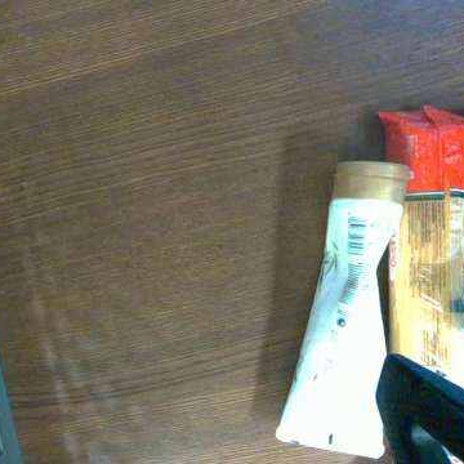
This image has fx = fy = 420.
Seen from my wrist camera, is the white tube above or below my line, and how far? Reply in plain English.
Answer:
Measured in the wrist cam image, the white tube's vertical distance from the end effector's aim line is 18.8 cm down.
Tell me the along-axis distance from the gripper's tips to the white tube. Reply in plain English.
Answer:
To be level with the white tube, the gripper must still advance 14.5 cm.
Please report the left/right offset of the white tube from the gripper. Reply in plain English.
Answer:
Relative to the jaws, the side-to-side position of the white tube is 11.7 cm right.
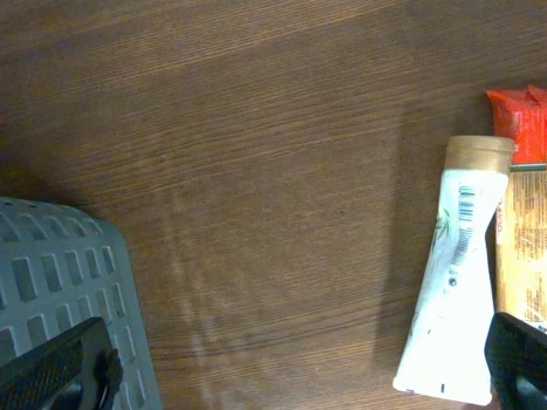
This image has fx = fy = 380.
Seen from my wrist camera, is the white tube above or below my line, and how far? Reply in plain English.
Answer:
Measured in the wrist cam image, the white tube's vertical distance from the end effector's aim line is 18.7 cm down.
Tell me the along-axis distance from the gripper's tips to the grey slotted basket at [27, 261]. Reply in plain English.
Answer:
To be level with the grey slotted basket, the gripper must still advance 11.1 cm.
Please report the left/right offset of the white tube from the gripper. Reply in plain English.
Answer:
Relative to the jaws, the side-to-side position of the white tube is 11.7 cm right.
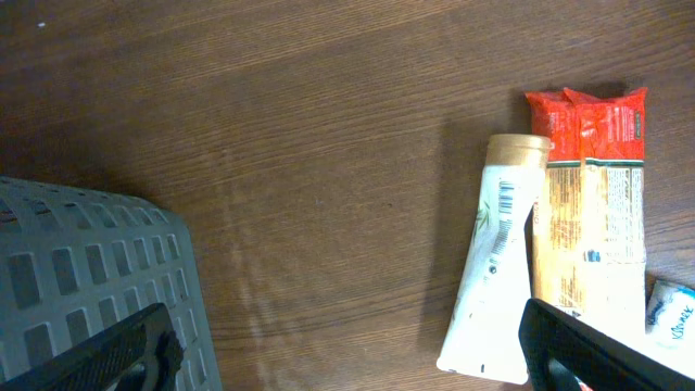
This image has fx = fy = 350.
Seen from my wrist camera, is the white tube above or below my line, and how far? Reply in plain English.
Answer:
Measured in the wrist cam image, the white tube's vertical distance from the end effector's aim line is 18.4 cm down.
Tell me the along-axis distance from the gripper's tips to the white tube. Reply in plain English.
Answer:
To be level with the white tube, the gripper must still advance 14.7 cm.
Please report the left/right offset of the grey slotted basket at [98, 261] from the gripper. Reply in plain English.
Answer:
Relative to the jaws, the side-to-side position of the grey slotted basket is 15.8 cm left.
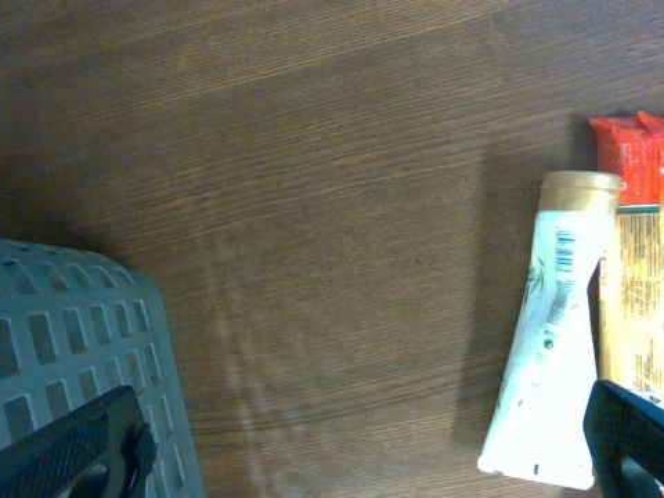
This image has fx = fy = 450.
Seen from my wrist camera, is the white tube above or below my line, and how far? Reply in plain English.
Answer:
Measured in the wrist cam image, the white tube's vertical distance from the end effector's aim line is 18.8 cm down.
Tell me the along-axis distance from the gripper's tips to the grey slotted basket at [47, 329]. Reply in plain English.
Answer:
To be level with the grey slotted basket, the gripper must still advance 10.9 cm.
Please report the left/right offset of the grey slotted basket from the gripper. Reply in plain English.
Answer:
Relative to the jaws, the side-to-side position of the grey slotted basket is 15.7 cm left.
